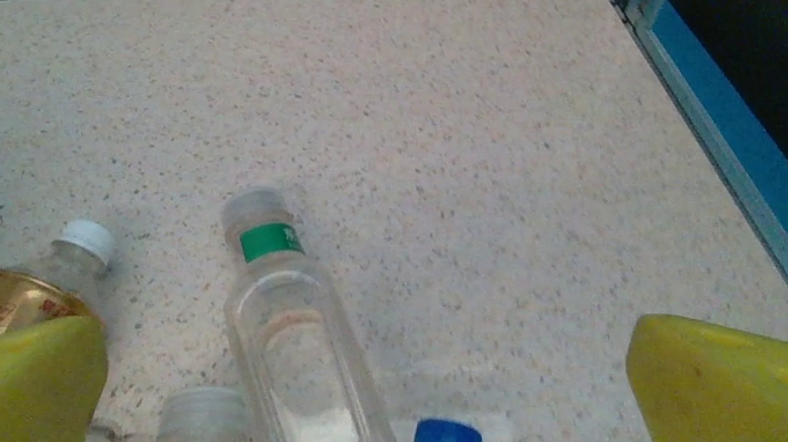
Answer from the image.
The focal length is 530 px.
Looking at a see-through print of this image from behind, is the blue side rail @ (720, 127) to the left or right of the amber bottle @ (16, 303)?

Left

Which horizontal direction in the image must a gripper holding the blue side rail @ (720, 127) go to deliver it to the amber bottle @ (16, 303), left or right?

Left

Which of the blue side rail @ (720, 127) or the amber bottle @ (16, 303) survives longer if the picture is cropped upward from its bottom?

The blue side rail

